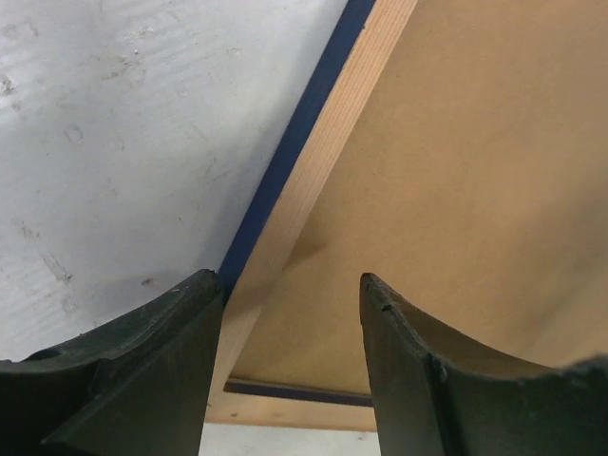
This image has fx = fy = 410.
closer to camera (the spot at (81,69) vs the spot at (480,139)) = the spot at (81,69)
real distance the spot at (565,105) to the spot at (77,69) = 22.4 centimeters
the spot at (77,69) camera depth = 11.8 centimeters
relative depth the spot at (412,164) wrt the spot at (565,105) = -3.1 centimeters
